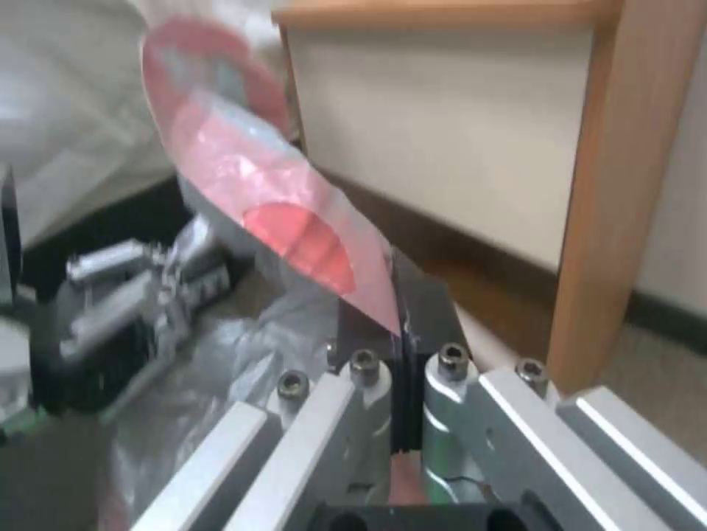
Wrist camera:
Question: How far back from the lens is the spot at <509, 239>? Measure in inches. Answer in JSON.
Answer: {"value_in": 13.1}

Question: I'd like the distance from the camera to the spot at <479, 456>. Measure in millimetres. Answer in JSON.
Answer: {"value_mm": 86}

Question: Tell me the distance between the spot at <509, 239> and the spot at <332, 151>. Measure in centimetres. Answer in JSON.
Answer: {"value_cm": 26.0}

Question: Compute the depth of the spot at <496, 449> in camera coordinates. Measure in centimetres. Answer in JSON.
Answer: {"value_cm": 7.9}

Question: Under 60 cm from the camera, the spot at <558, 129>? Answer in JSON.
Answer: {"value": true}

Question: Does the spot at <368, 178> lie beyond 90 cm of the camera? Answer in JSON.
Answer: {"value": false}

